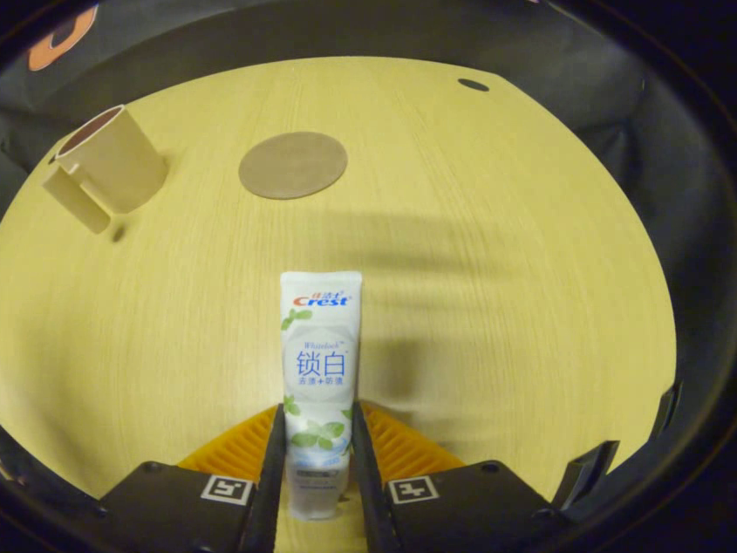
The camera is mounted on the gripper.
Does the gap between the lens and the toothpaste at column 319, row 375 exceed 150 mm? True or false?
False

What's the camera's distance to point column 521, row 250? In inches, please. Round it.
Roughly 9 in

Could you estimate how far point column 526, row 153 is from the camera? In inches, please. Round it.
Roughly 12 in

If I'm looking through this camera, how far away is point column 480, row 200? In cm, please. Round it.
Roughly 25 cm

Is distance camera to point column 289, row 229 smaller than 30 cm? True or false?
True

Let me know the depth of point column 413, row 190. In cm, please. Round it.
Roughly 24 cm

